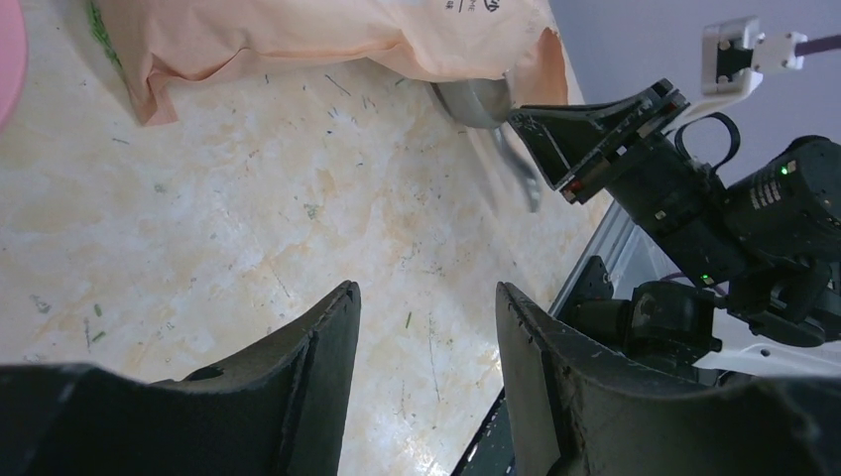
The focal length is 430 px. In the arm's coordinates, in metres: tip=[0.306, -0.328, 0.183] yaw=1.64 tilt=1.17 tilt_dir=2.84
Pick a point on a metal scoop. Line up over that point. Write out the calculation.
Metal scoop: at (474, 99)
Where the gripper would land: (257, 299)
Offset right in the image ≈ 0.159 m
Offset up in the image ≈ 0.172 m
Image right, in the arm's axes = (cos(yaw), sin(yaw)) = (cos(1.64), sin(1.64)) = (-0.069, 0.998)
Image up, in the arm's axes = (-sin(yaw), cos(yaw)) = (-0.998, -0.069)
Move = offset right · image right + offset up · image up = 0.159 · (-0.069, 0.998) + 0.172 · (-0.998, -0.069) = (-0.183, 0.147) m
Target = tip + move = (0.306, -0.328) + (-0.183, 0.147) = (0.123, -0.181) m
Distance to move = √((-0.183)² + 0.147²) = 0.235 m
Lined up already (within 0.02 m)? 0.235 ≥ 0.02, so no
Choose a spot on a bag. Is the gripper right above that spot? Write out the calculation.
Bag: at (182, 40)
Where the gripper would land: (257, 299)
Offset right in the image ≈ -0.065 m
Offset up in the image ≈ 0.126 m
Image right, in the arm's axes = (cos(yaw), sin(yaw)) = (cos(1.64), sin(1.64)) = (-0.069, 0.998)
Image up, in the arm's axes = (-sin(yaw), cos(yaw)) = (-0.998, -0.069)
Move = offset right · image right + offset up · image up = -0.065 · (-0.069, 0.998) + 0.126 · (-0.998, -0.069) = (-0.121, -0.074) m
Target = tip + move = (0.306, -0.328) + (-0.121, -0.074) = (0.185, -0.402) m
Distance to move = √((-0.121)² + (-0.074)²) = 0.142 m
Lined up (within 0.02 m)? 0.142 ≥ 0.02, so no
